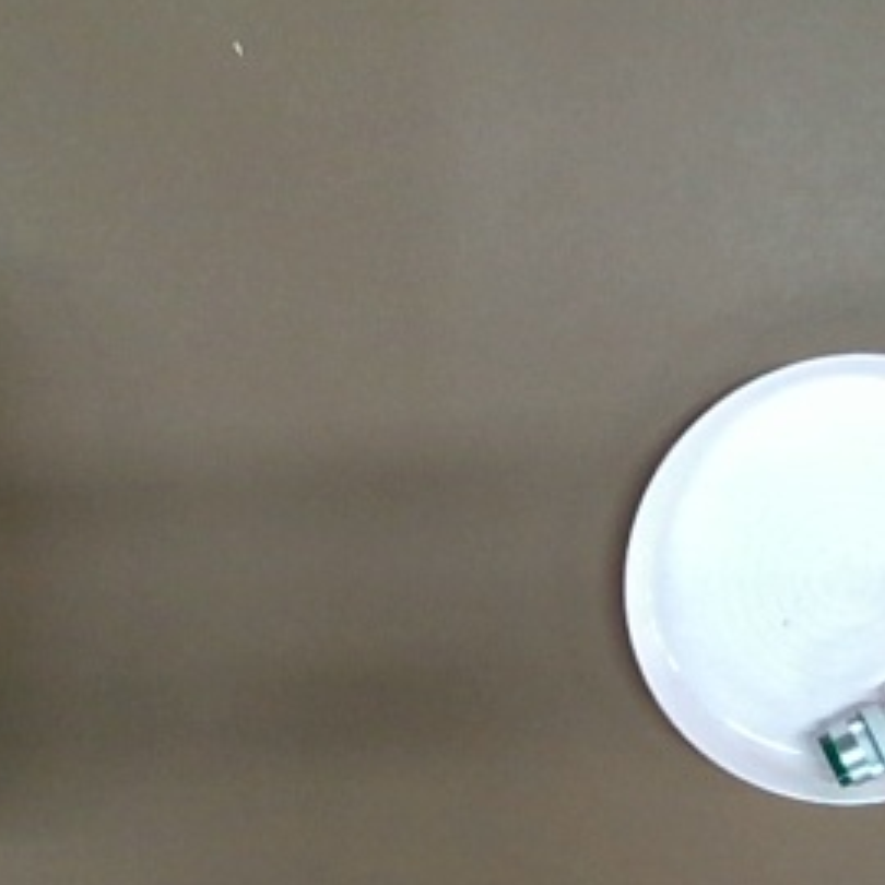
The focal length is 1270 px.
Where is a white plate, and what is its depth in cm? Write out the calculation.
Pixel: (857, 519)
Edges: (857, 355), (857, 804)
Size in pixels = 804 - 355 = 449 px
Actual size: about 18.3 cm
Depth = focal length * actual size / size in pixels = 1270 * 18.3 / 449 = 51.8 cm
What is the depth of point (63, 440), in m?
0.523
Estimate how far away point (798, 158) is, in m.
0.495
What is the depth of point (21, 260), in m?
0.510
